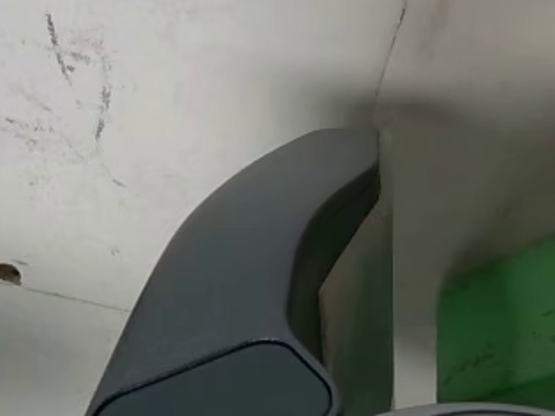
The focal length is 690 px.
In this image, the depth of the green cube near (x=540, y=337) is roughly 15 cm.
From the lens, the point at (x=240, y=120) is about 16 cm away.
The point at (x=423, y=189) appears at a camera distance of 16 cm.
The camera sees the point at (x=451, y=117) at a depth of 15 cm.
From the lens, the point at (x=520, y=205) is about 16 cm away.
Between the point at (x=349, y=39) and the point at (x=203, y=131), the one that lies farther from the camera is the point at (x=203, y=131).
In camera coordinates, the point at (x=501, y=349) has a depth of 15 cm.
